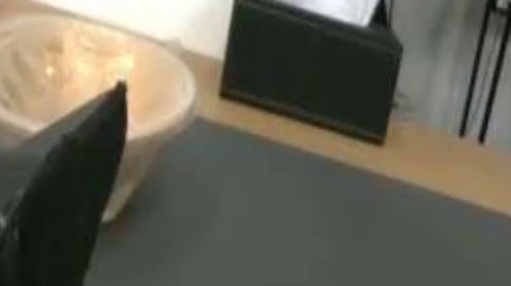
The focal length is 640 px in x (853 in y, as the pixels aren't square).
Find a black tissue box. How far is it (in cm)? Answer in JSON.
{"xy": [304, 66], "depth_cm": 71.6}
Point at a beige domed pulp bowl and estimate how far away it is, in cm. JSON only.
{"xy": [34, 66], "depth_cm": 47.5}
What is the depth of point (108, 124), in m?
0.118
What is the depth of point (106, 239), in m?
0.413
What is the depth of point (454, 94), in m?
3.033
